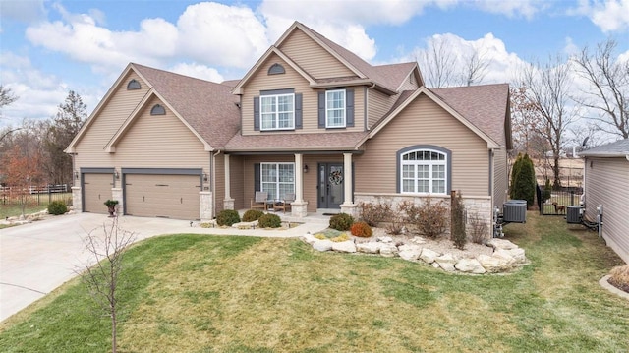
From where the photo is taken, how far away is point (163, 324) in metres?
8.40

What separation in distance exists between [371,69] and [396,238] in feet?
31.3

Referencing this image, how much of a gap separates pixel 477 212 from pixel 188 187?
1163cm

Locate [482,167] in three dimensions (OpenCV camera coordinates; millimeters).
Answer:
(5650, -298, 14469)

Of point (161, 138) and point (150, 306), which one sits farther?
point (161, 138)

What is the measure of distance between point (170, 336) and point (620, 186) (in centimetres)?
1298

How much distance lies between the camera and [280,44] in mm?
18641

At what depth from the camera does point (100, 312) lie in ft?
29.2

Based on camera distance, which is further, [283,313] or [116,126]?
[116,126]

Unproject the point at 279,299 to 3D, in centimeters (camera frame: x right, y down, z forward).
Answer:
(-74, 261, 912)

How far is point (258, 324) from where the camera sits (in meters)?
8.18

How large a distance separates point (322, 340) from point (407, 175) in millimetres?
9427

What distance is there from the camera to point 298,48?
60.6 ft

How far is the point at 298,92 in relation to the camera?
1802 centimetres

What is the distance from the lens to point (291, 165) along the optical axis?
1872 cm

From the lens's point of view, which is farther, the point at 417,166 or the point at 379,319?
the point at 417,166

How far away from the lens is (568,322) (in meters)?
7.76

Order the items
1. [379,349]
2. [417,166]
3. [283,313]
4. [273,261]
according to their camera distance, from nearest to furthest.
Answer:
1. [379,349]
2. [283,313]
3. [273,261]
4. [417,166]

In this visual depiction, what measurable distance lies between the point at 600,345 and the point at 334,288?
193 inches

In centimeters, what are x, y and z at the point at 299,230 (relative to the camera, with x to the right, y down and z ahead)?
(-52, 184, 1457)

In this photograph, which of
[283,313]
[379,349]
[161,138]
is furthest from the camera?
[161,138]

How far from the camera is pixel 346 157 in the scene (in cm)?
1609

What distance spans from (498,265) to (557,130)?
26.5 m
